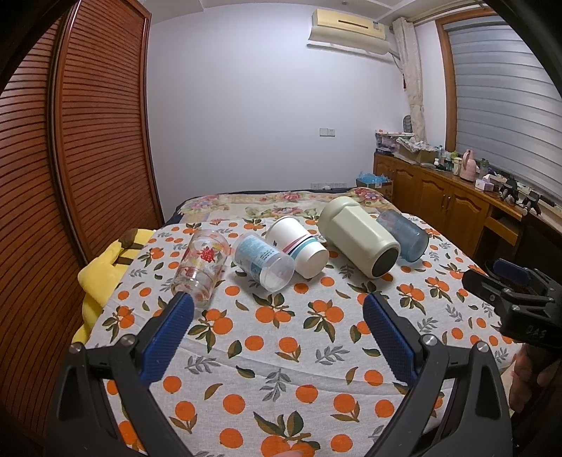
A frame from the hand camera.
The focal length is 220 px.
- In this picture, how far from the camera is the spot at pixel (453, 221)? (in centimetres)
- 119.9 cm
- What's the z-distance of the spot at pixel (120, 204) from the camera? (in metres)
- 0.788 m
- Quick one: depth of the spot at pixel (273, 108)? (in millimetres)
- 1888 mm
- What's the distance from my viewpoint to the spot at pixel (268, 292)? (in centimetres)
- 28.8 cm
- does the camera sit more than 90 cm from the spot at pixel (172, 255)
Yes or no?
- no
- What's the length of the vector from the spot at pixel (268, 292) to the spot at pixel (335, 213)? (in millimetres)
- 166 mm
